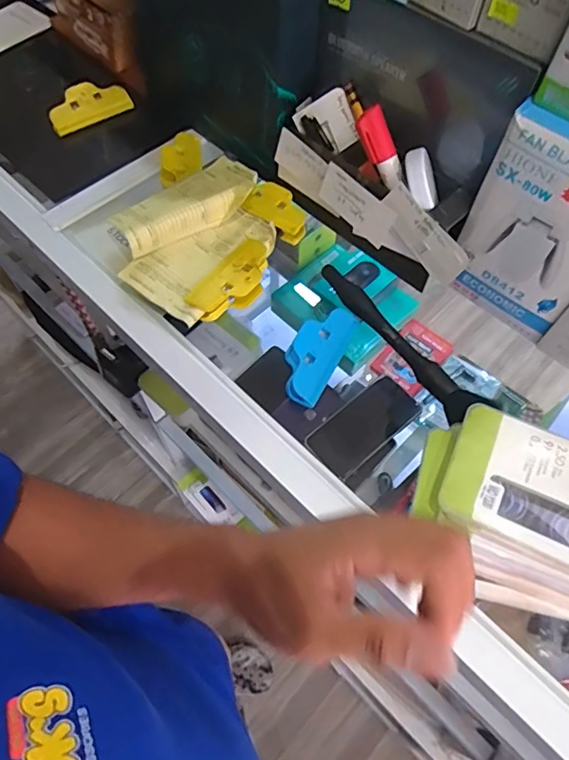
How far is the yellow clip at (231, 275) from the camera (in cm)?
49.2
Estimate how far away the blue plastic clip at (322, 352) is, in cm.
45.8
